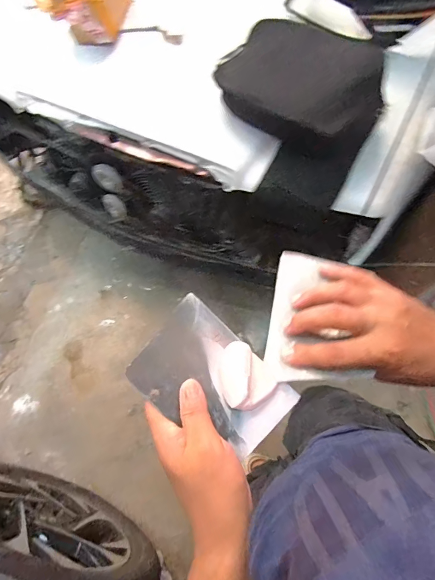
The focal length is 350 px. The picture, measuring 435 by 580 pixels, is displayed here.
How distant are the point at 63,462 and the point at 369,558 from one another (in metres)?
1.43

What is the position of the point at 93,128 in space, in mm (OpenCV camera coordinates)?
(-343, -446, 977)

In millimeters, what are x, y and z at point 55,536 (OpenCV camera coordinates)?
(-420, 639, 918)

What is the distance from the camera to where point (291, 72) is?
0.82 meters

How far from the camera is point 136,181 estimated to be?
43.06 inches

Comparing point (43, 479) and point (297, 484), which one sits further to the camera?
point (43, 479)

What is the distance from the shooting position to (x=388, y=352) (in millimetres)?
295

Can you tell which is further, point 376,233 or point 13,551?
point 376,233

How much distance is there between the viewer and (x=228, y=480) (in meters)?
0.27

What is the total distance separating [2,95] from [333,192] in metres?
1.00

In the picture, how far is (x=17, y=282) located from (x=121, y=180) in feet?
2.97

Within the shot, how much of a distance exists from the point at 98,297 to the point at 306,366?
1.47 m

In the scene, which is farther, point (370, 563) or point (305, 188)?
point (305, 188)

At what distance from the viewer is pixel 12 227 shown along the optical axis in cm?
177.1

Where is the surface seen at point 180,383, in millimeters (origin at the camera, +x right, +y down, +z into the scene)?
(-33, 84, 319)

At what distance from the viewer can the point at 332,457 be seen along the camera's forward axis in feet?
1.33

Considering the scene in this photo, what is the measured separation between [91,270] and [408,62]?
144.7cm

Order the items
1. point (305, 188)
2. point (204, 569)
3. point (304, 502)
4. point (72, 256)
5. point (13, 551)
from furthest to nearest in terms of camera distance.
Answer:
point (72, 256) → point (305, 188) → point (13, 551) → point (304, 502) → point (204, 569)

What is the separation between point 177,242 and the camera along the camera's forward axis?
1251mm

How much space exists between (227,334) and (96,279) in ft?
4.79

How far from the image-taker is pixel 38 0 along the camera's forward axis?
94.9cm

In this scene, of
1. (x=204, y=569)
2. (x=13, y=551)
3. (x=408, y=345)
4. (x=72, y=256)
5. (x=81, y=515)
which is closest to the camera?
(x=204, y=569)

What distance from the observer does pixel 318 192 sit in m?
0.96
